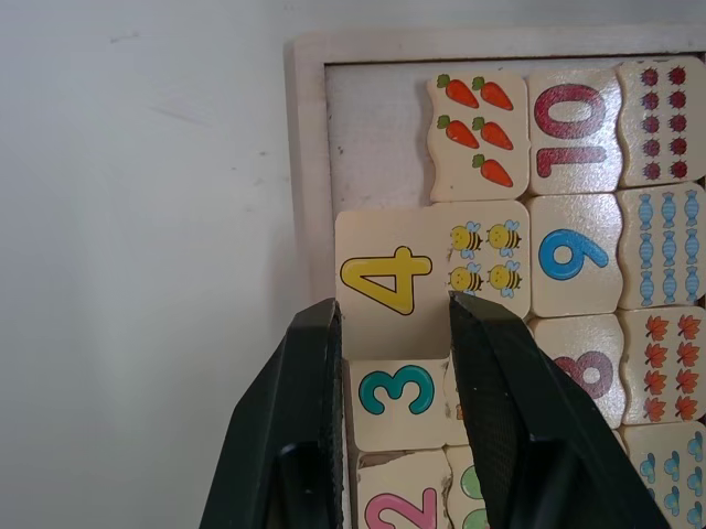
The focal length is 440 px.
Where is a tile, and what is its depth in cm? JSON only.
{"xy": [575, 104], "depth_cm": 12.4}
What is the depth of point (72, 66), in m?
0.119
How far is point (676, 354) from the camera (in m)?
0.131
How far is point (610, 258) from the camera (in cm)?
12.7
